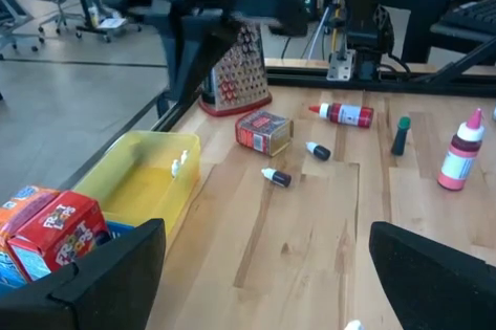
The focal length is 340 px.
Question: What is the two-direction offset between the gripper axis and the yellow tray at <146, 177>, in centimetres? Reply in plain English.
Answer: It's 14.4 cm to the left and 11.4 cm down in the gripper's frame.

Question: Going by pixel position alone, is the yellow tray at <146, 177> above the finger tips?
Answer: Yes.

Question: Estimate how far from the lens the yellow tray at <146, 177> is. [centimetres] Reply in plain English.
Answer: It's roughly 48.9 cm from the lens.

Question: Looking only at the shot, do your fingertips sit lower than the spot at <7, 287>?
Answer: No.

